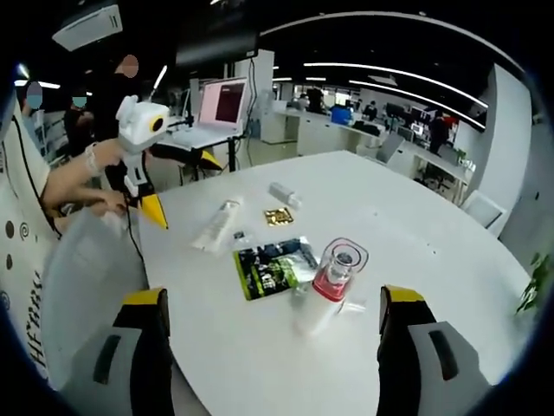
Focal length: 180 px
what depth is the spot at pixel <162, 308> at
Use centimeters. 7.7 cm
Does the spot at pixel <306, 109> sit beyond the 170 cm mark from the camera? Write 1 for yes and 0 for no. 1
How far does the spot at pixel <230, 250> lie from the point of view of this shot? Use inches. 14.3 in
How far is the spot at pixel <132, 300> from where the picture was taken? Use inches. 2.8 in
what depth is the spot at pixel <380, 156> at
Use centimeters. 179.2 cm
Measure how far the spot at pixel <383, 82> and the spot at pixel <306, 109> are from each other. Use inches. 101.9 in
